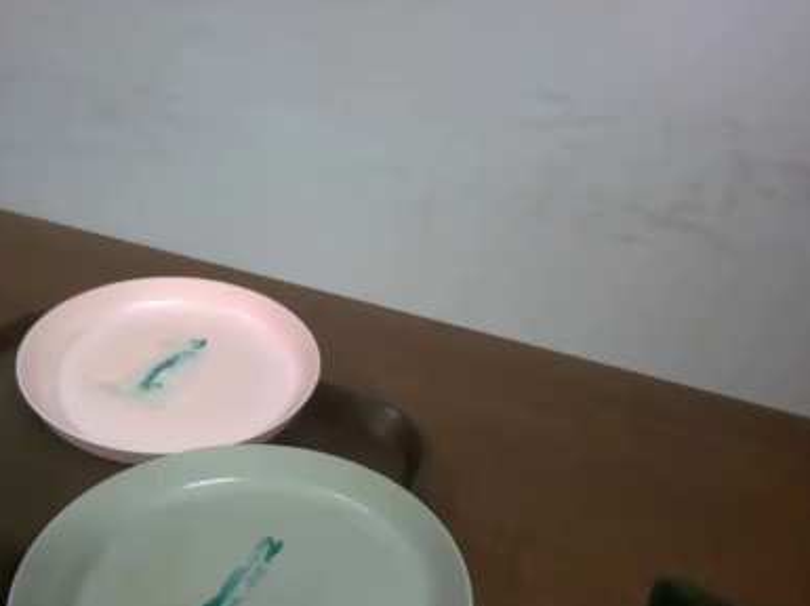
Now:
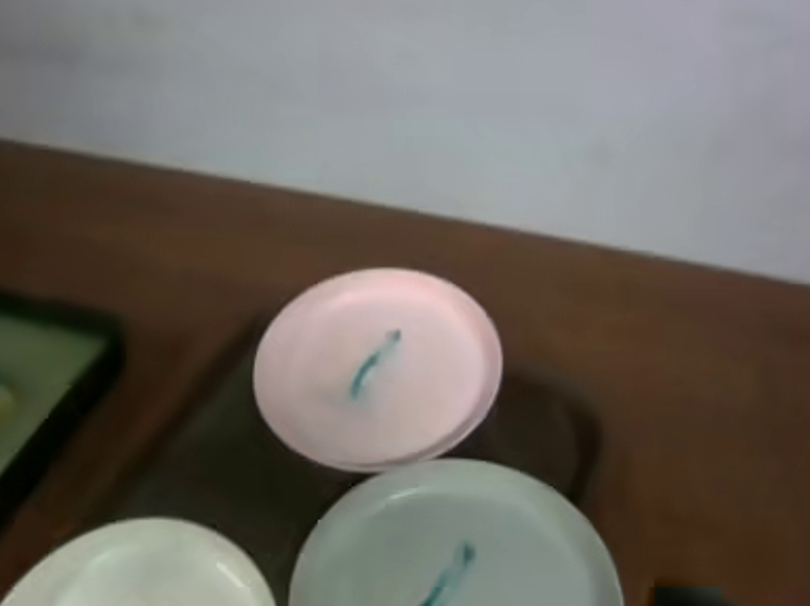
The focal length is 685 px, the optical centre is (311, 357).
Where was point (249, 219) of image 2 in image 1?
[45, 247]
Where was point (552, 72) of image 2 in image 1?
[377, 127]
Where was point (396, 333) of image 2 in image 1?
[201, 341]
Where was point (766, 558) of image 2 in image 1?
[603, 570]
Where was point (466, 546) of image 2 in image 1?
[271, 540]
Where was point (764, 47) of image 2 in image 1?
[557, 123]
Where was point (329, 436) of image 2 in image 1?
[106, 426]
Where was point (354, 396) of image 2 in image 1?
[144, 390]
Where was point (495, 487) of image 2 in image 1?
[309, 475]
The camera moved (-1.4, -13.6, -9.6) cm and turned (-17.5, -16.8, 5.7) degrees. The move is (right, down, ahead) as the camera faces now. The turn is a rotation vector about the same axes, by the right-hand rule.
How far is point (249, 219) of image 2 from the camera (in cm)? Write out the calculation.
Same point in image 1: (45, 247)
Lens distortion: small
With the camera's turn undone = (45, 247) rotated by (17.5, 16.8, -5.7) degrees = (225, 49)
Parallax in y = 49 - 219 = -170 px
Pixels from centre = 49 - 357 = -308 px
Depth = (focal length × move down - pixels from centre × move ahead) / parallax = (685 × (-13.6) - (-308) × (-9.6)) / (-170) = (-9316 - 2956.8) / (-170) = -12272.8 / (-170) = 72.2 cm
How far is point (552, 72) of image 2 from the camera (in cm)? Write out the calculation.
Same point in image 1: (377, 127)
Lens distortion: small
With the camera's turn undone = (377, 127) rotated by (17.5, 16.8, -5.7) degrees = (584, -194)
Parallax in y = -194 - 72 = -266 px
Pixels from centre = -194 - 357 = -551 px
Depth = (focal length × move down - pixels from centre × move ahead) / parallax = (685 × (-13.6) - (-551) × (-9.6)) / (-266) = (-9316 - 5289.6) / (-266) = -14605.6 / (-266) = 54.9 cm
